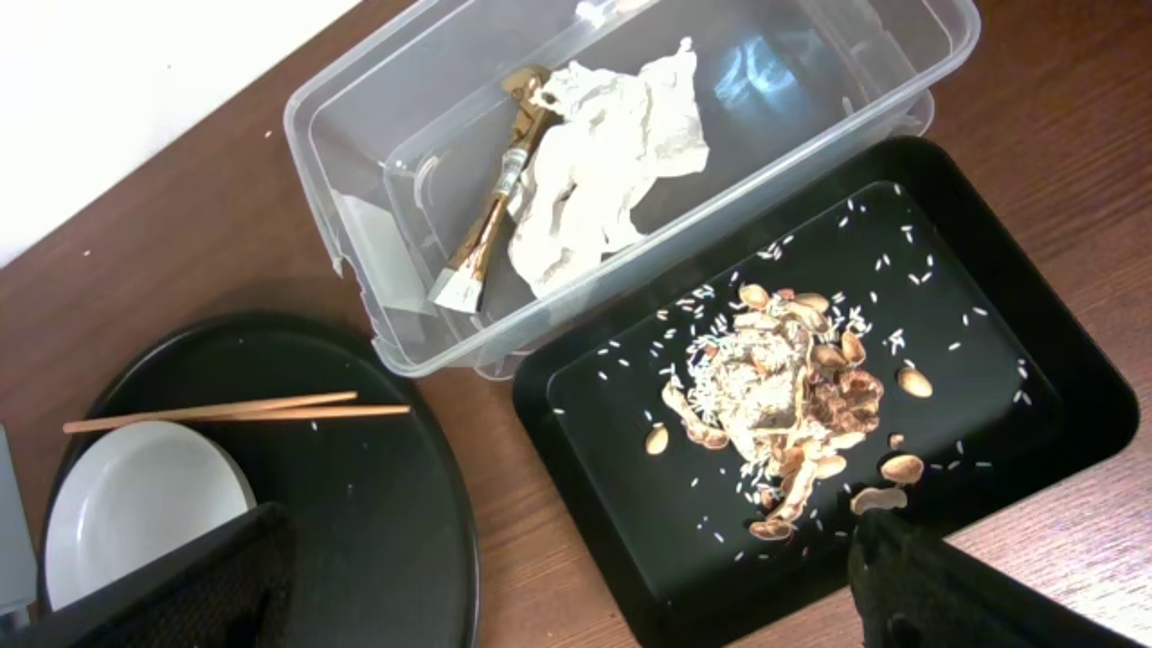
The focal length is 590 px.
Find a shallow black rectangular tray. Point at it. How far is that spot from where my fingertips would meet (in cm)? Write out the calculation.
Where the fingertips would meet: at (569, 537), depth ≈ 9.5 cm
Shallow black rectangular tray: at (1034, 402), depth ≈ 31.2 cm
Ahead = object depth − fingertip depth = 31.2 − 9.5 = 21.7 cm
Right of the fingertips ≈ 25.0 cm
Down from the fingertips ≈ 0.8 cm
Total distance = √(ahead² + right² + down²) = √(21.7² + 25.0² + 0.8²) = 33.1 cm
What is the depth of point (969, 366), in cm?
32.1
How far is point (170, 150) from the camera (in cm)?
49.5
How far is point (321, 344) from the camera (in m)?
0.425
